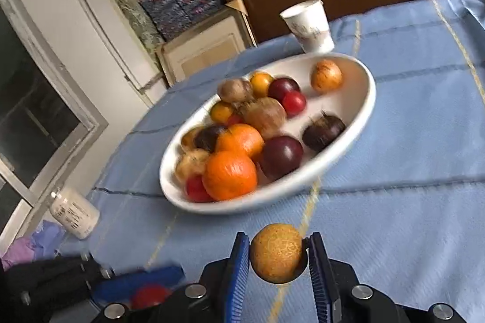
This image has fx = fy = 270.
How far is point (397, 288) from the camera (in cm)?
13.9
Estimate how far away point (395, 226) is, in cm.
16.8
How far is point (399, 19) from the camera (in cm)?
39.2
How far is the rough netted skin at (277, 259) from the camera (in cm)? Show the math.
True size ≈ 2.8 cm
Endpoints: (276, 223), (279, 284)
Size in pixels = √((279 - 276)² + (284 - 223)²) = 61 px
Distance from the camera = focal length × true size / size in pixels = 270 × 2.8 / 61 = 12.4 cm
